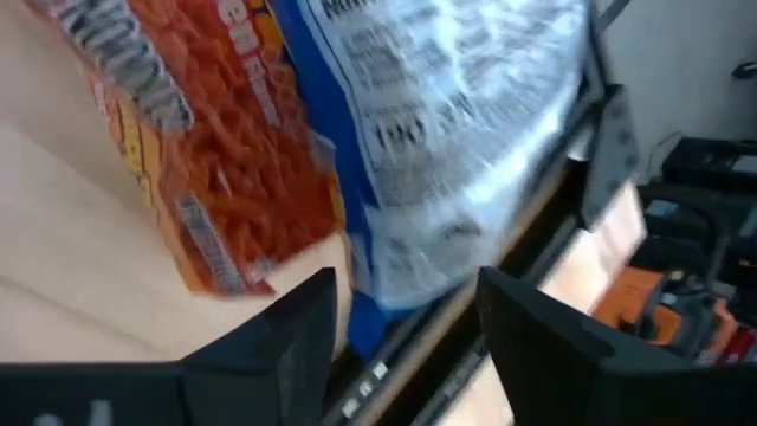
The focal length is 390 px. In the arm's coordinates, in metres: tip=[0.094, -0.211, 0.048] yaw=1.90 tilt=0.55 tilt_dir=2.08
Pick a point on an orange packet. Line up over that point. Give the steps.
Orange packet: pixel (202, 154)
Going straight down, the gripper lands at: (413, 281)
Offset right in the image: about -0.049 m
Offset up in the image: about 0.037 m
Image right, in the arm's axes = (cos(yaw), sin(yaw)) = (cos(1.90), sin(1.90)) = (-0.323, 0.946)
Image up, in the arm's axes = (-sin(yaw), cos(yaw)) = (-0.946, -0.323)
Move = offset right * image right + offset up * image up = -0.049 * (-0.323, 0.946) + 0.037 * (-0.946, -0.323) = (-0.019, -0.058) m
Target = tip + move = (0.094, -0.211) + (-0.019, -0.058) = (0.075, -0.269) m
Distance to move = sqrt((-0.019)^2 + (-0.058)^2) = 0.061 m
Lined up before moving (within 0.02 m)? 0.061 >= 0.02, so no
